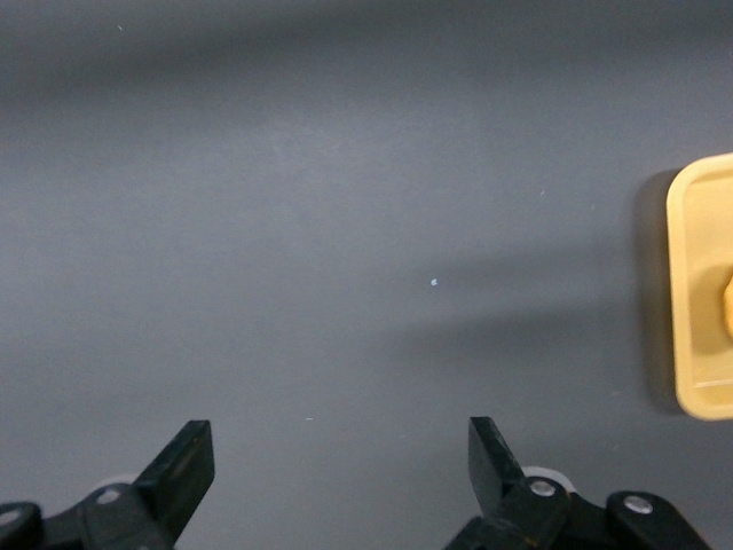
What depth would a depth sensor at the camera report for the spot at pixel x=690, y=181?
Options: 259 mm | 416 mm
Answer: 416 mm
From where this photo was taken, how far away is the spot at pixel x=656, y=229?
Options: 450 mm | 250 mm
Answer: 450 mm
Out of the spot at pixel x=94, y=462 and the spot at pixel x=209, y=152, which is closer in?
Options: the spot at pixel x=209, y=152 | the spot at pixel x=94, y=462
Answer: the spot at pixel x=209, y=152
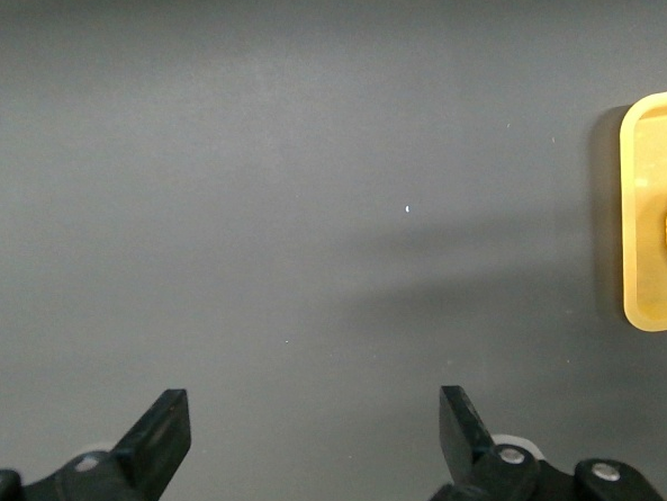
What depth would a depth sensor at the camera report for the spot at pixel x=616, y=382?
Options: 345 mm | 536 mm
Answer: 536 mm
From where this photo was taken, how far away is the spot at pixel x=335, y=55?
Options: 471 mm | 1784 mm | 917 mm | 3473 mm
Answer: 471 mm
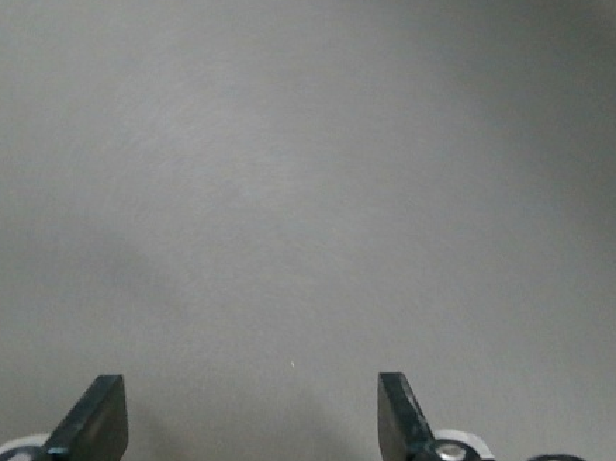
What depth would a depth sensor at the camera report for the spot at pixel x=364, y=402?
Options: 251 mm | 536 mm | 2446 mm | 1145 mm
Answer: 251 mm
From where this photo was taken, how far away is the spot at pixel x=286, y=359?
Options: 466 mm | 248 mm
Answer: 248 mm
